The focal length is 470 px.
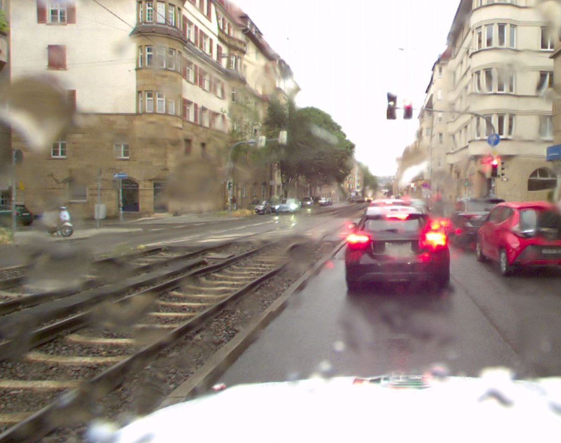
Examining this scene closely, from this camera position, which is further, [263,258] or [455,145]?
[455,145]

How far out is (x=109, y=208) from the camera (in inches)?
1508

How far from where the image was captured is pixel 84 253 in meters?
14.7

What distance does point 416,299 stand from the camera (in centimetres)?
738

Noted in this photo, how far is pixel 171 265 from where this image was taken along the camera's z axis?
1234 cm

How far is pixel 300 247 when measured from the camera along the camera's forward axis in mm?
16396

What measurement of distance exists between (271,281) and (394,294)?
2.85m

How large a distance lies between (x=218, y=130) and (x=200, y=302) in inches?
1322

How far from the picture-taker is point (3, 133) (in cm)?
4316

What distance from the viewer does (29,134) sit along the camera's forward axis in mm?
39148

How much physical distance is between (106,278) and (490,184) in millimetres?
33268

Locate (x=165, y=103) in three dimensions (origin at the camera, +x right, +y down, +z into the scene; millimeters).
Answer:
(-7884, -8555, 36680)

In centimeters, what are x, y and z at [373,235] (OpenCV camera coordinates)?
(155, 22, 758)

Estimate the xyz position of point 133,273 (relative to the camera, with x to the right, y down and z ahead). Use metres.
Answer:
(-2.93, 1.06, 10.94)

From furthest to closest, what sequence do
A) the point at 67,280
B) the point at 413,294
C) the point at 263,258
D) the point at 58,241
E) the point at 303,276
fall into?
1. the point at 58,241
2. the point at 263,258
3. the point at 67,280
4. the point at 303,276
5. the point at 413,294

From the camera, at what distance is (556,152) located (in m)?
16.1

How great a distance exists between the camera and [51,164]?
38943 mm

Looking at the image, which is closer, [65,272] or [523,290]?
[523,290]

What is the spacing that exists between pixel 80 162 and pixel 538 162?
3347 cm

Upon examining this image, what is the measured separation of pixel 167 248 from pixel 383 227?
31.0 feet

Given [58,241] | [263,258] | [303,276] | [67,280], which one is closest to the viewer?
[303,276]

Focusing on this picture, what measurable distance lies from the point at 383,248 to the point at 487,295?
180 cm

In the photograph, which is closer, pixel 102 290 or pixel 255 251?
pixel 102 290
